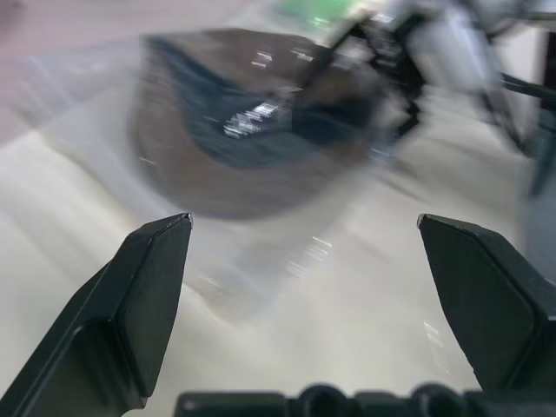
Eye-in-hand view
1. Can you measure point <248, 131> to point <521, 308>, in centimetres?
24.7 centimeters
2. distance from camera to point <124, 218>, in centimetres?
22.6 centimeters
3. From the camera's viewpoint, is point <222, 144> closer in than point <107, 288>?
No
